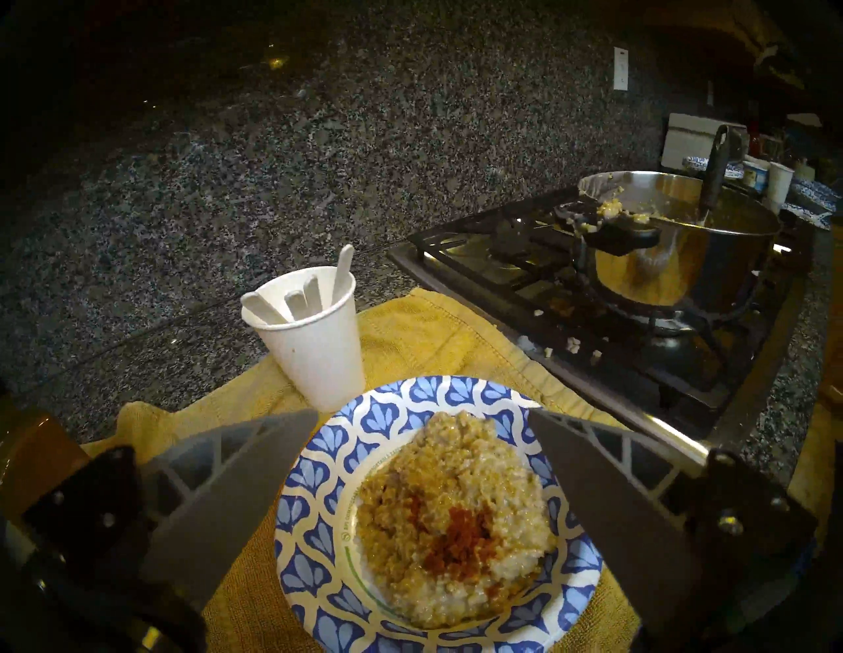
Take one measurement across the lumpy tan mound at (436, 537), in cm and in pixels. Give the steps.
Real span ≈ 11.2 cm
Edges: (376, 586), (526, 467)
Apparent span = √((526 - 376)² + (586 - 467)²) = 191 px
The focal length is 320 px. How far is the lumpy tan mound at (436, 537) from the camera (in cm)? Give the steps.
Depth = focal length × real span / apparent span = 320 × 11.2 / 191 = 18.8 cm
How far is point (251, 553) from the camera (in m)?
0.185
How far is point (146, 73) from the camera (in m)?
0.294
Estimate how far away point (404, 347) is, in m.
0.332
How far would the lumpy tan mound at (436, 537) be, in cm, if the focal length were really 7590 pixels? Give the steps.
Depth = focal length × real span / apparent span = 7590 × 11.2 / 191 = 445.1 cm
